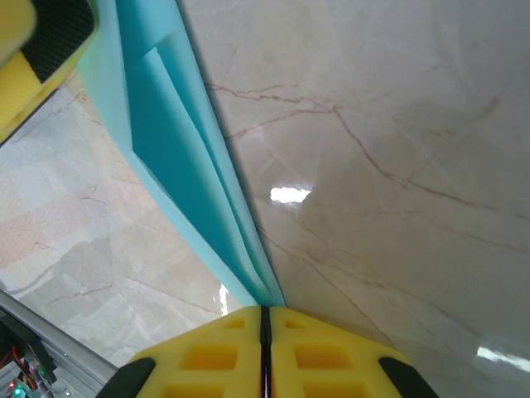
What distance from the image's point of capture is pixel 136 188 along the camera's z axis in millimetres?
109

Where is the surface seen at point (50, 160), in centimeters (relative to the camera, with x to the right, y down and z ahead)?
(-9.0, -1.7, 13.7)

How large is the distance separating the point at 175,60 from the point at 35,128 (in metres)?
0.09

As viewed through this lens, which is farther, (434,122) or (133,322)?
(133,322)

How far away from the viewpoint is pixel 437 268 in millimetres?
62

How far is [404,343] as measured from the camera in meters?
0.07

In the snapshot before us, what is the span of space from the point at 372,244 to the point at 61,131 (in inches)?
4.57

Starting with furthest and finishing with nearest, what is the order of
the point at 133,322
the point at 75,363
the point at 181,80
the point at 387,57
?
1. the point at 75,363
2. the point at 133,322
3. the point at 181,80
4. the point at 387,57

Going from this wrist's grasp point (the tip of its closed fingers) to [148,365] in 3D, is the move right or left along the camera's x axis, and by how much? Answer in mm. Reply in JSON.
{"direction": "left", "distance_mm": 22}

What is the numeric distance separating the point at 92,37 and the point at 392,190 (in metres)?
0.08

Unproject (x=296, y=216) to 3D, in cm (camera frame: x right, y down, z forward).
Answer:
(0.8, 0.4, 7.5)

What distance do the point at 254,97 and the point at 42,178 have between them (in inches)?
5.13

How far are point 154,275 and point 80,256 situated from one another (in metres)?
0.06

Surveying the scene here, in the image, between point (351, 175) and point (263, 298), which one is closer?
point (351, 175)

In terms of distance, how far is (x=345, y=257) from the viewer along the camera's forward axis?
0.07 metres

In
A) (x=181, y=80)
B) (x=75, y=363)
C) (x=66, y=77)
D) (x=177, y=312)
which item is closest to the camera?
(x=181, y=80)

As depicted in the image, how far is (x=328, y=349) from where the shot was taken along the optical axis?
6.8cm

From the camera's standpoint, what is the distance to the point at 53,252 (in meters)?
0.19

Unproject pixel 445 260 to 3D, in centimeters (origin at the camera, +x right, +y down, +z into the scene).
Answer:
(3.4, 1.1, 6.0)

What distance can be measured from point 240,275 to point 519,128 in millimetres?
70

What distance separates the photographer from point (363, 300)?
0.07 meters

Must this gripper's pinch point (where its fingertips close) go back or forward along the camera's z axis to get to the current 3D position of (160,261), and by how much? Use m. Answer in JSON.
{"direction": "forward", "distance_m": 0.029}

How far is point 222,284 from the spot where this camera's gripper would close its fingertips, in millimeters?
19

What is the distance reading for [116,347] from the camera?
0.658ft

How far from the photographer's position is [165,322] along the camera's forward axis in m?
0.14

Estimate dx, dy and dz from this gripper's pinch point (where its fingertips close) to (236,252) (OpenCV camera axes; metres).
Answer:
(-0.008, -0.021, -0.004)

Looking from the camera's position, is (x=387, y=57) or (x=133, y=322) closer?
(x=387, y=57)
